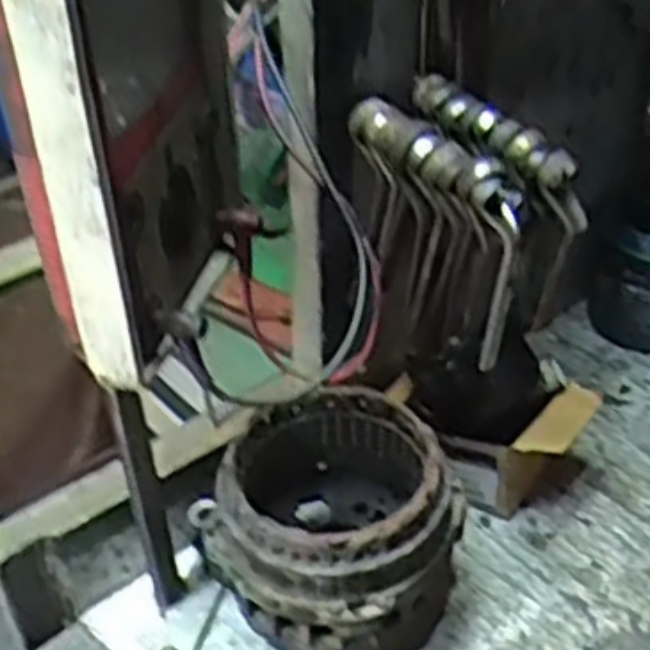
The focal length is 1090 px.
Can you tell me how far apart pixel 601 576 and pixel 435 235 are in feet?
0.819

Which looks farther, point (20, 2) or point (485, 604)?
point (485, 604)

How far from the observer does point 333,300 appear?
643 millimetres

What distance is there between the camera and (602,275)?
0.794m

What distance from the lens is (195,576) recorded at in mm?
671

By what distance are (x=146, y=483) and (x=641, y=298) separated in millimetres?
396

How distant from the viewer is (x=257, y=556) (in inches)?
21.87

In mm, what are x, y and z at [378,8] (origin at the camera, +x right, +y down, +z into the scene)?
(27, -160, 558)

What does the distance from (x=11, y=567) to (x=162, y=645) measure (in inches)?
3.84

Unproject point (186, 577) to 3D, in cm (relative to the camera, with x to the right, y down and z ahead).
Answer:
(-8.5, 15.6, 67.2)

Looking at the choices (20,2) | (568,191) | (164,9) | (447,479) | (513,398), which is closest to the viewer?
(20,2)

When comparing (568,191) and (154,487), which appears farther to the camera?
(154,487)

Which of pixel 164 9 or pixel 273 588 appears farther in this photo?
pixel 273 588

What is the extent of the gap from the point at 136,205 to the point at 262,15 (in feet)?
0.592

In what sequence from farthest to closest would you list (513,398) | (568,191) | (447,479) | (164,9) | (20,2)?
1. (513,398)
2. (447,479)
3. (568,191)
4. (164,9)
5. (20,2)

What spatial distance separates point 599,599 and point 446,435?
0.138m

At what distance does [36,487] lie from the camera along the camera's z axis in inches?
68.47

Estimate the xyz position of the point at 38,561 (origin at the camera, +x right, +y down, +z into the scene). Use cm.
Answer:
(-16.3, 13.5, 62.8)

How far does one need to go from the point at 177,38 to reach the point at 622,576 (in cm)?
42.2

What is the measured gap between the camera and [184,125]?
467 millimetres

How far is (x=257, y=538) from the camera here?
0.552 m

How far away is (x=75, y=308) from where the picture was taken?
43.8cm

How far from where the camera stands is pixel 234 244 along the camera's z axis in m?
0.525
